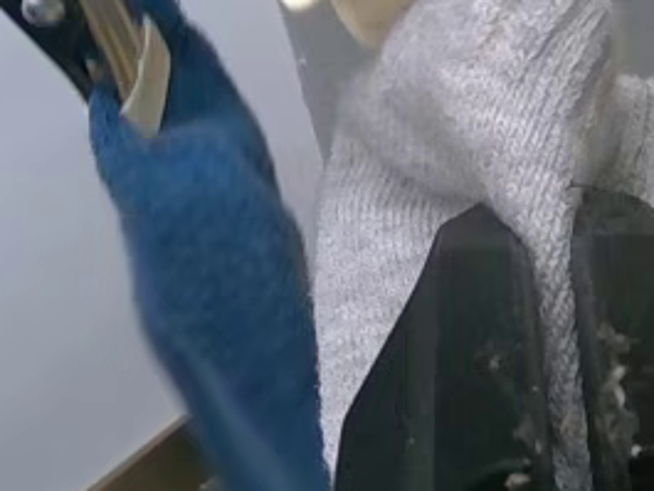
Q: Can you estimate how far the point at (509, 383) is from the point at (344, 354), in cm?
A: 4.3
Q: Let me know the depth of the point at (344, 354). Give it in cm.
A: 11.1
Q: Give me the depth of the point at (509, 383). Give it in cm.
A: 6.9
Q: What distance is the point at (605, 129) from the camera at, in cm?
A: 9.7
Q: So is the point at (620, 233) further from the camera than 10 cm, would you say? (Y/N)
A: N
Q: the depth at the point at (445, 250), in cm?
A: 8.3
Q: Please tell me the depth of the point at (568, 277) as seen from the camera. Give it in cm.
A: 8.3
